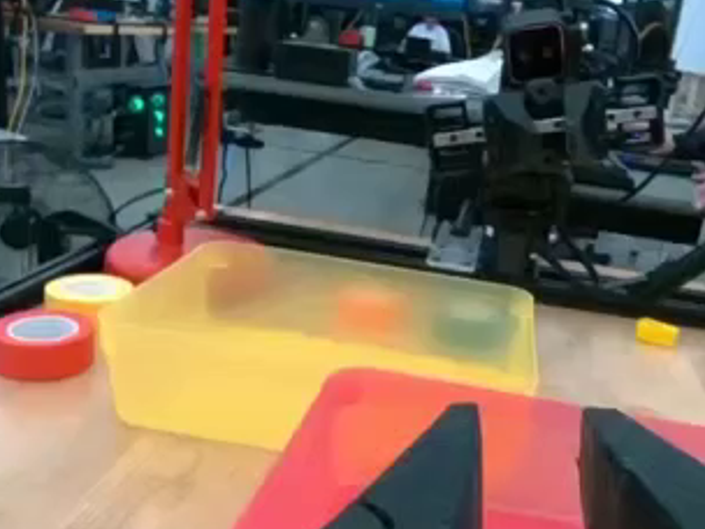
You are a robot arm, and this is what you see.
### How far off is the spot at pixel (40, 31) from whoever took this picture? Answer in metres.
About 4.67 meters from the camera.

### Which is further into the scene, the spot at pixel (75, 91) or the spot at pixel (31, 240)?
Farther: the spot at pixel (75, 91)

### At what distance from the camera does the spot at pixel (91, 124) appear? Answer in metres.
It's roughly 4.92 meters from the lens.

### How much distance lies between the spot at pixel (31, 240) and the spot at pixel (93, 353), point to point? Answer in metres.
The distance is about 2.19 meters.

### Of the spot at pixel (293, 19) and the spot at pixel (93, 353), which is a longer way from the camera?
I think the spot at pixel (293, 19).

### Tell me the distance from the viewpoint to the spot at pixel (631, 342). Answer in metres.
It's 0.66 meters away.

